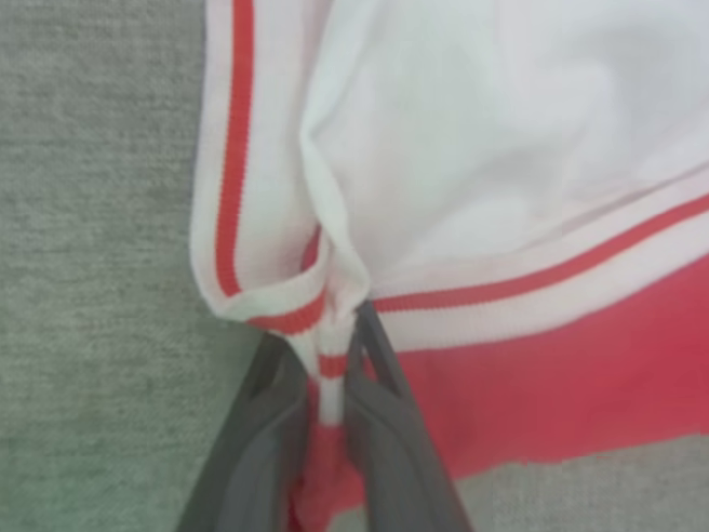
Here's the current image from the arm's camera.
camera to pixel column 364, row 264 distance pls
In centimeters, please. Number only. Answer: 10.1
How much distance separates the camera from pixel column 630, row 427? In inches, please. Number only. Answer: 5.0
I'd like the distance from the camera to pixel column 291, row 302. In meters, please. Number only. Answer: 0.090
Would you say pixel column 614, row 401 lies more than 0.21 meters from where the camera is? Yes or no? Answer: No
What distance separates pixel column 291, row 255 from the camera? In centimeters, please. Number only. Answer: 9.8
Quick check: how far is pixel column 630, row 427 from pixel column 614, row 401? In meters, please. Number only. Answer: 0.010
